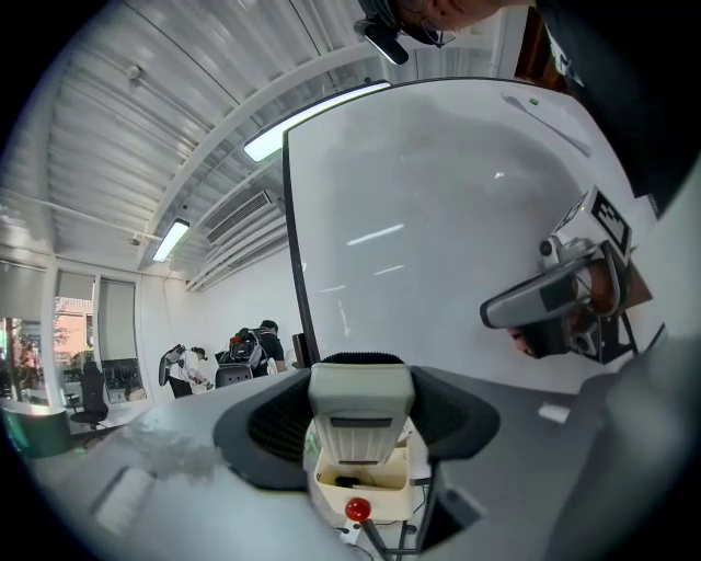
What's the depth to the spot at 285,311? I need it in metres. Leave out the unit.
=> 2.112
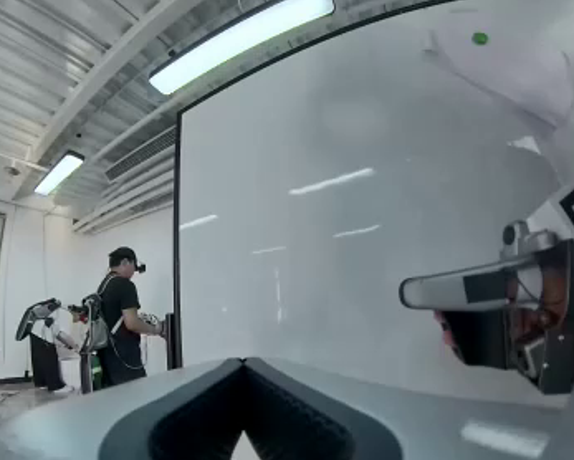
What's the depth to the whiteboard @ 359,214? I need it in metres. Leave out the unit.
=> 0.417
